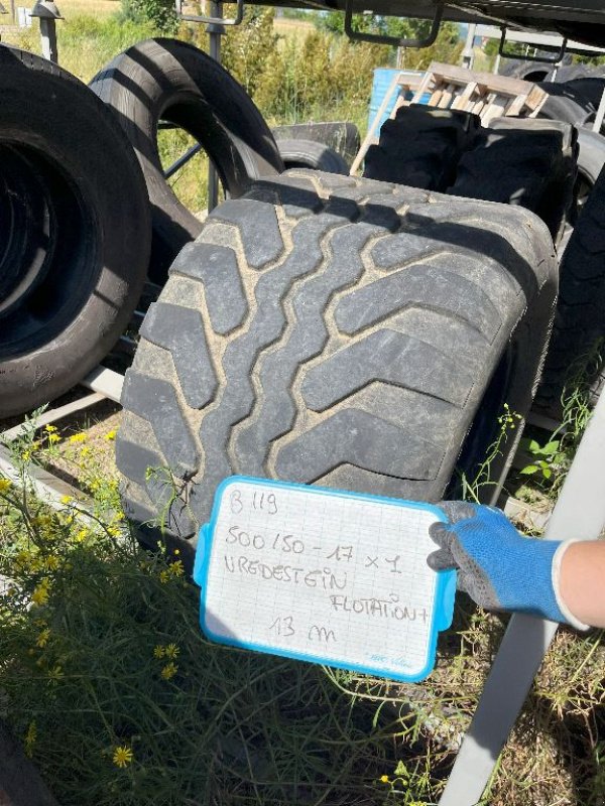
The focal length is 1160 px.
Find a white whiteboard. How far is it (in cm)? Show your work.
Location: (322, 577)
Edge pixels: (201, 541), (449, 614)
Size in the image = sqrt((449 - 201)^2 + (614 - 541)^2) = 259 px
True size ≈ 30.9 cm
Distance = focal length * true size / size in the image = 1160 * 30.9 / 259 = 138.4 cm
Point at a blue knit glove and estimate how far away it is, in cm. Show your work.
Location: (499, 561)
Edge pixels: (437, 523), (582, 626)
Size in the image = sqrt((582 - 437)^2 + (626 - 523)^2) = 178 px
True size ≈ 20.2 cm
Distance = focal length * true size / size in the image = 1160 * 20.2 / 178 = 131.6 cm
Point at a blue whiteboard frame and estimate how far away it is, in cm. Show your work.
Location: (323, 659)
Edge pixels: (198, 540), (450, 623)
Size in the image = sqrt((450 - 198)^2 + (623 - 540)^2) = 265 px
True size ≈ 31.3 cm
Distance = focal length * true size / size in the image = 1160 * 31.3 / 265 = 137.0 cm
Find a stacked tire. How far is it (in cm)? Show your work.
Location: (334, 346)
Edge pixels: (119, 433), (555, 261)
Size in the image = sqrt((555 - 119)^2 + (433 - 261)^2) = 469 px
True size ≈ 66.4 cm
Distance = focal length * true size / size in the image = 1160 * 66.4 / 469 = 164.2 cm
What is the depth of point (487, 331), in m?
1.608
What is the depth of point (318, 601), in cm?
139.2
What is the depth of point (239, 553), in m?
1.412
